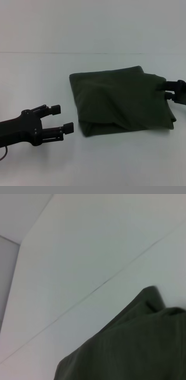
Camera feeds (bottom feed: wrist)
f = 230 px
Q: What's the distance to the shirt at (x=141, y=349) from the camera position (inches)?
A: 9.8
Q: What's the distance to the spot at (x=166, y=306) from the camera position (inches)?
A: 11.2
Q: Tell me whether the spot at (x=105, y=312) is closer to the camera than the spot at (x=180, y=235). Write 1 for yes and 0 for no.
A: 0
